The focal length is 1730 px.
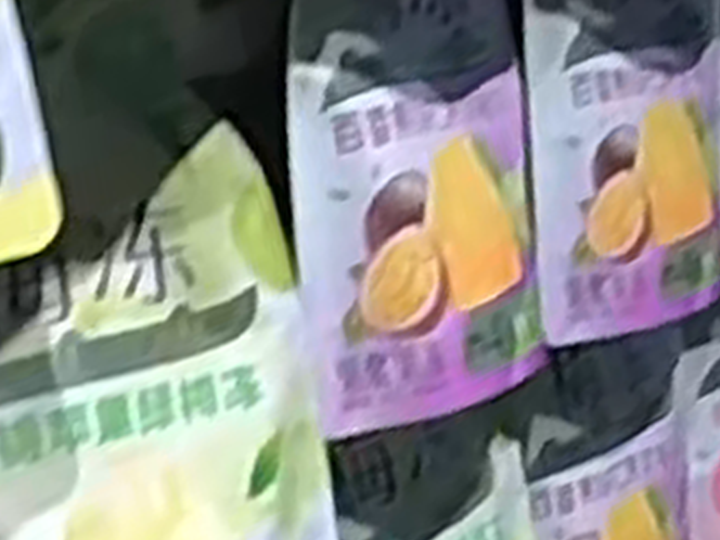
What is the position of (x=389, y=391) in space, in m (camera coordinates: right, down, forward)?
(0.009, 0.035, 0.500)

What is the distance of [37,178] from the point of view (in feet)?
1.195

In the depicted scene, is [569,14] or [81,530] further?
[569,14]

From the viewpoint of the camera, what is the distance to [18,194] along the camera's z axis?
361mm

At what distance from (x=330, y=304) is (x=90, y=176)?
8.3cm

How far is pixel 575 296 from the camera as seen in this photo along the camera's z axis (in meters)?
0.587

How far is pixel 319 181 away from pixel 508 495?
16.1 centimetres

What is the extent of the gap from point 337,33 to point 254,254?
0.071 m

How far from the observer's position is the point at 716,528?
72.1cm

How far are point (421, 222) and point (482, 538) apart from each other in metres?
0.123

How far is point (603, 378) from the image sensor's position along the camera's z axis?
0.638 meters

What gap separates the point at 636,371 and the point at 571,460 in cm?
4.5

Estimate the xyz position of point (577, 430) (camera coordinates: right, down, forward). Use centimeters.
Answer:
(7.9, 5.8, 63.0)

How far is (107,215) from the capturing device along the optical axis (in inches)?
17.56

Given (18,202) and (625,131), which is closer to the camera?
(18,202)

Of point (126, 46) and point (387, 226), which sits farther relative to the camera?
point (387, 226)

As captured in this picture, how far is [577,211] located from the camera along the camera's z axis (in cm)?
58.5

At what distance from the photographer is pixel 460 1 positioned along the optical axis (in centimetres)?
54.6

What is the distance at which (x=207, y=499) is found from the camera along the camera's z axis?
1.481ft

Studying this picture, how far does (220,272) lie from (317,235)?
38 millimetres

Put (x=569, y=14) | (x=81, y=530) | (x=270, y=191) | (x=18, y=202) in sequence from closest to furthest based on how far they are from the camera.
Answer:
(x=18, y=202) < (x=81, y=530) < (x=270, y=191) < (x=569, y=14)

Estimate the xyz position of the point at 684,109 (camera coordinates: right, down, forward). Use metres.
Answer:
(0.121, -0.059, 0.634)

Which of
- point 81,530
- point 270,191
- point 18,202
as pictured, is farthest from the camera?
point 270,191
